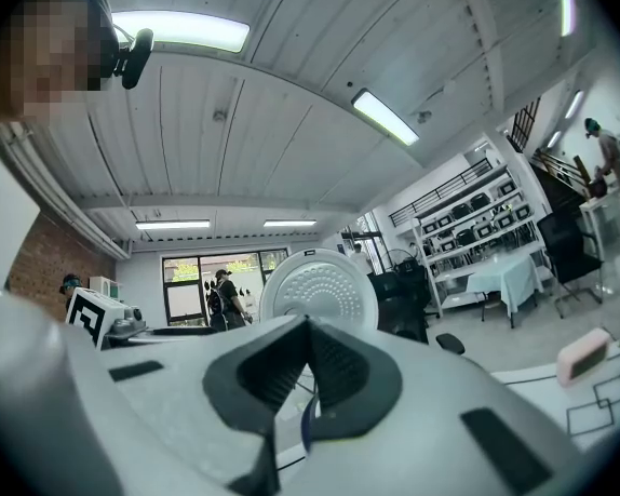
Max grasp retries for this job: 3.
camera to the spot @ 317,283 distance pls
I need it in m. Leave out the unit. 0.35
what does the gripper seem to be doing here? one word Grasping
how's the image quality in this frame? It's a wide fisheye view with dark corners, strong distortion and a pixelated patch at the top left.
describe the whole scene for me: A gripper with dark jaws is in front of a round white object with a pattern of small dimples or holes. Behind it is a bright room with a white ceiling, strip lights, white shelving, a cloth-covered table and a black chair. A few people are around the room, and there's a brick wall on the left and windows at the back.
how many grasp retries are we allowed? 3 retries
